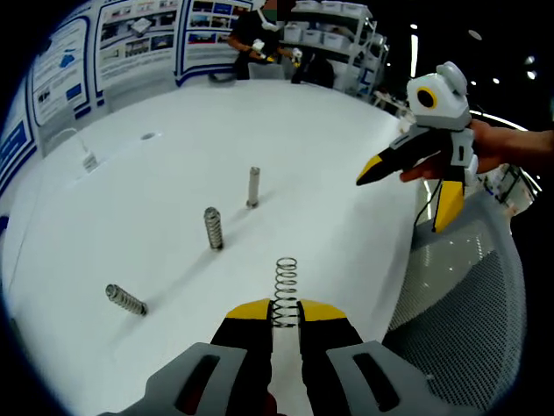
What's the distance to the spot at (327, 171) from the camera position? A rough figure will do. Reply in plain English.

Maybe 347 mm.

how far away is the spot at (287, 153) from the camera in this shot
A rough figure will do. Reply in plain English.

371 mm or so.

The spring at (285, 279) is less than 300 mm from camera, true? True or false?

true

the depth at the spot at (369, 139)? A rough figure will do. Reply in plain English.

Roughly 549 mm from the viewpoint.

